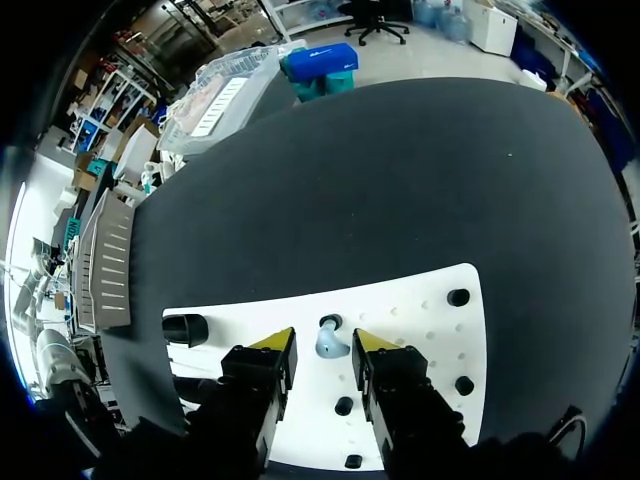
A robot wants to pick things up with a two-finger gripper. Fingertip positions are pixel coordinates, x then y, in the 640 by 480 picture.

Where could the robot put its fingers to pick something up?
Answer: [[312, 348], [360, 316]]

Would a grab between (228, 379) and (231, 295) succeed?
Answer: No

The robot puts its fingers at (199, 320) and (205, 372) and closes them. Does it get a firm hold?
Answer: No

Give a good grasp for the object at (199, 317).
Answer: [[207, 294], [209, 362]]

